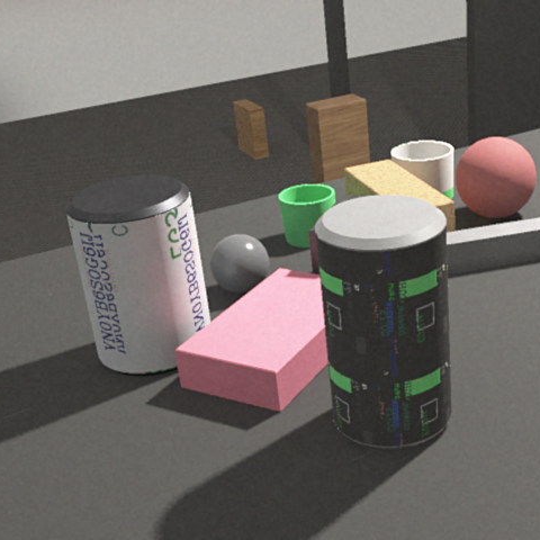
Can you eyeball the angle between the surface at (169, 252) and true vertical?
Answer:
approximately 0 deg
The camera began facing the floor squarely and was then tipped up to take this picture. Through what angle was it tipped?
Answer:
approximately 65 deg
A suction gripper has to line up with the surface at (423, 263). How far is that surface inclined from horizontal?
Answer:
approximately 90 deg
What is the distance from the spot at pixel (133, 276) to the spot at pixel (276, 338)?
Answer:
approximately 0.092 metres
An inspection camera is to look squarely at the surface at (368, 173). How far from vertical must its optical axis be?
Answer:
approximately 0 deg
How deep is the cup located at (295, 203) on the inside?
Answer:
approximately 0.035 metres
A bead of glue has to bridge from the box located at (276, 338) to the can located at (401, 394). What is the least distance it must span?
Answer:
approximately 0.029 metres
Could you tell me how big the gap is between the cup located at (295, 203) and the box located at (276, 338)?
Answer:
approximately 0.093 metres
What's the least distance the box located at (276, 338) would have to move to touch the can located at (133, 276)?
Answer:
approximately 0.008 metres
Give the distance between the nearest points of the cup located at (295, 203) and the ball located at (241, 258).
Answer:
approximately 0.058 metres
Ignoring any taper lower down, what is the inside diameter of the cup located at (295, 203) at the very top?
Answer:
approximately 0.042 metres
